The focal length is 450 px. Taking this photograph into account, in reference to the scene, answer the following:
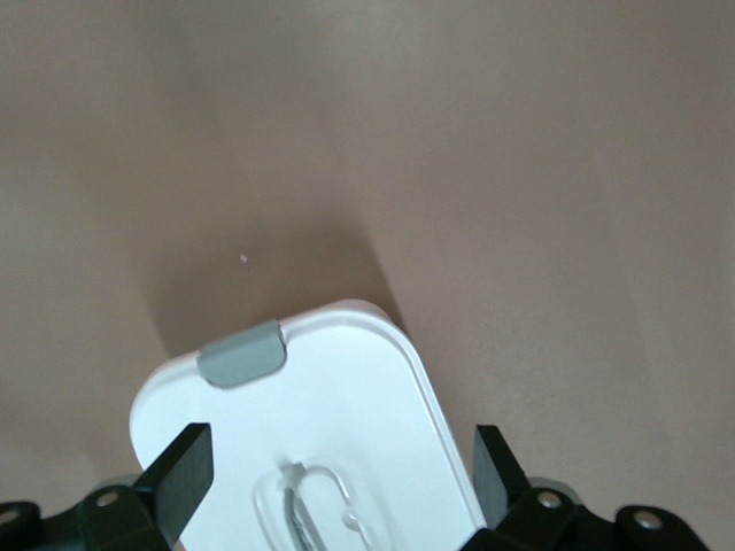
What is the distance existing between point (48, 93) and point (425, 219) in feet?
1.30

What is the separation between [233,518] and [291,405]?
4.32 inches

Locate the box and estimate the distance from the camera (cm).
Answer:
(333, 403), 32.2 cm

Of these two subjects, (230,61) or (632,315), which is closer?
(230,61)

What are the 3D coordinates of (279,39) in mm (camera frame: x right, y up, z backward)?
(-87, 228, -418)

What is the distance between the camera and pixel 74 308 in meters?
0.49

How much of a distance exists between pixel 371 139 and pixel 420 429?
0.891 feet

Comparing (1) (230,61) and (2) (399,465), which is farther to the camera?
(1) (230,61)

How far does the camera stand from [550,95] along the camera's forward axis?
416 millimetres

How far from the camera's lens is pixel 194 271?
0.47 m

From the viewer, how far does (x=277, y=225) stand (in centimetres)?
45.5

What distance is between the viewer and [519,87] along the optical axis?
1.364 ft

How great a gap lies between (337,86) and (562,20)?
21.4 centimetres

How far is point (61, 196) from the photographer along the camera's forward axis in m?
0.46

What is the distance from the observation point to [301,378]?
318 millimetres

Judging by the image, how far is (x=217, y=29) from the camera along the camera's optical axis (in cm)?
41.9

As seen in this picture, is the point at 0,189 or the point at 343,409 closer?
the point at 343,409

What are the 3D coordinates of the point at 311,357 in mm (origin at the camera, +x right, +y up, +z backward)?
(-42, -54, -314)
